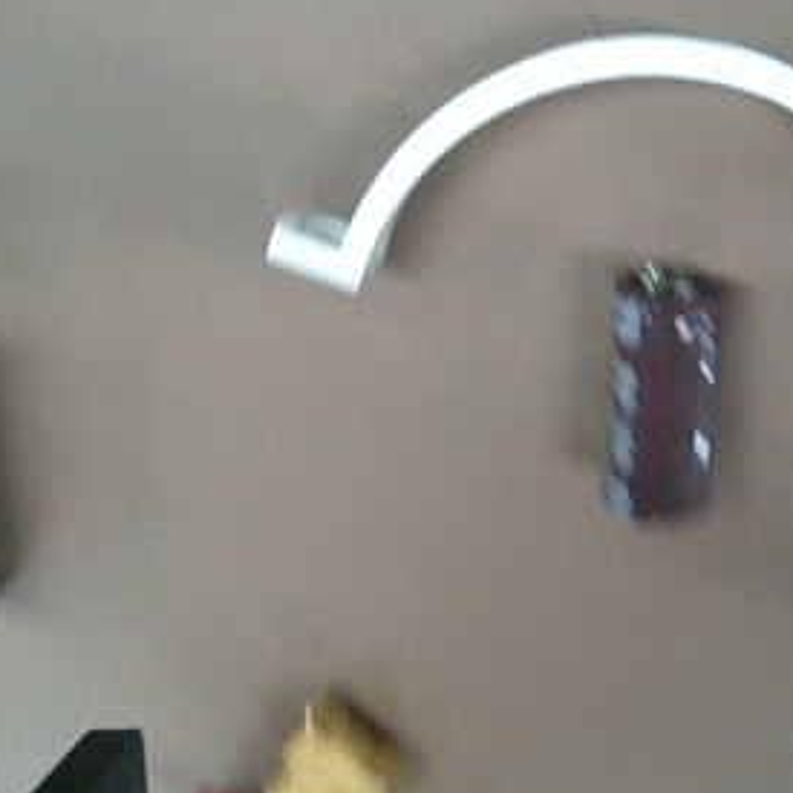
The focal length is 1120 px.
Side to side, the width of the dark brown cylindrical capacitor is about 1.0 in.
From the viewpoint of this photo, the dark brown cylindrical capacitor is 10.7 in away.
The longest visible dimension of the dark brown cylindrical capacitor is 2.6 in.
